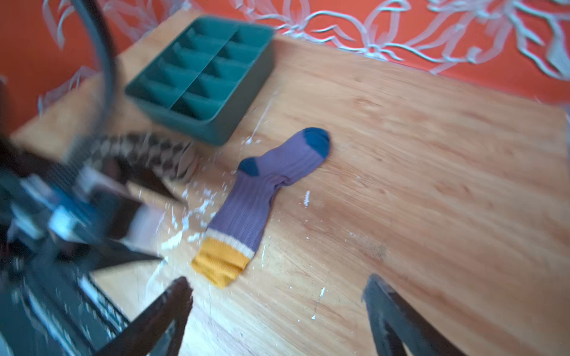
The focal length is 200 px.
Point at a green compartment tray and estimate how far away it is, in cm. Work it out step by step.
Position in the image: (196, 88)
Edges: (167, 46), (253, 99)
Size in pixels = sqrt((253 - 167)**2 + (99 - 46)**2) = 101 px
True size ~ 24.9 cm
Depth = focal length * true size / size in pixels = 200 * 24.9 / 101 = 49.3 cm
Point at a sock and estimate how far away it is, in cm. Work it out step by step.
Position in the image: (234, 233)
Edges: (199, 273), (306, 128)
Size in pixels = sqrt((306 - 199)**2 + (273 - 128)**2) = 180 px
True size ~ 31.1 cm
Depth = focal length * true size / size in pixels = 200 * 31.1 / 180 = 34.6 cm
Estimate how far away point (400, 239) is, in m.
0.317
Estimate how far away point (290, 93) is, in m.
0.486
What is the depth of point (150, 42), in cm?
64.3
